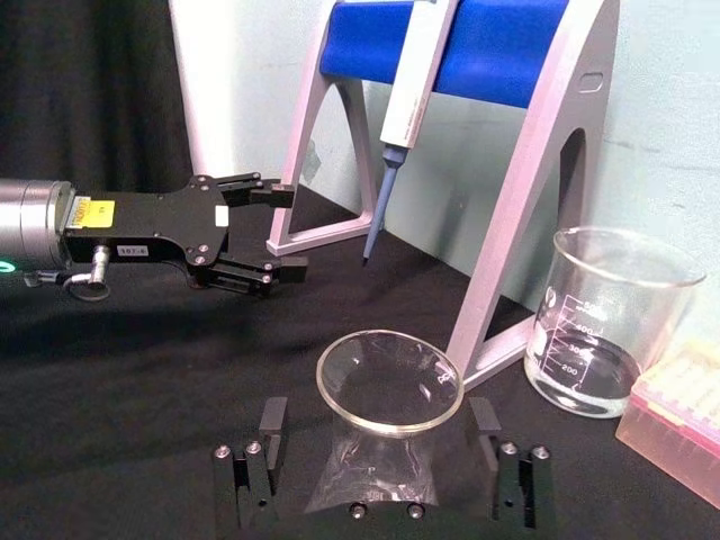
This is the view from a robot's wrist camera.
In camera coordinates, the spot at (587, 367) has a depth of 0.307 meters.
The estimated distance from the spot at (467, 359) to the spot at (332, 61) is 0.320 meters.
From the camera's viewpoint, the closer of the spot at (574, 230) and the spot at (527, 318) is the spot at (574, 230).
